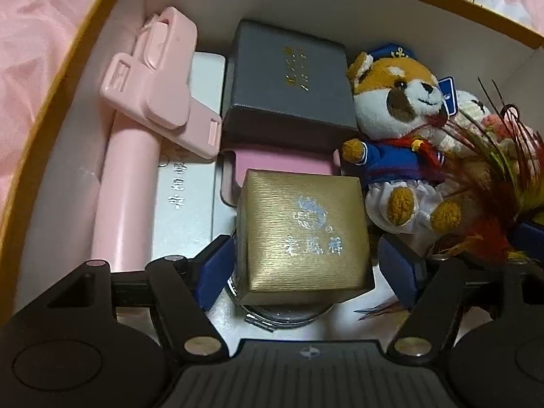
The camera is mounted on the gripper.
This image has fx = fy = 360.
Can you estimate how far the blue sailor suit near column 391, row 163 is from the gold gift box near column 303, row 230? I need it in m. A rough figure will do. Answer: Roughly 0.08 meters in a straight line.
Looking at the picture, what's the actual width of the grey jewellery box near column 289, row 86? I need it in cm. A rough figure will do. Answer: I'd estimate 7 centimeters.
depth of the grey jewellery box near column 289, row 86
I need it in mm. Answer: About 198 millimeters from the camera.
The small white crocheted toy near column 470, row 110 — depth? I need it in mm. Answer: 242 millimeters.
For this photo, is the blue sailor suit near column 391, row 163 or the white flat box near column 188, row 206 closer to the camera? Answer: It's the white flat box.
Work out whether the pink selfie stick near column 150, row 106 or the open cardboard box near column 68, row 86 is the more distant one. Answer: The pink selfie stick, by depth.
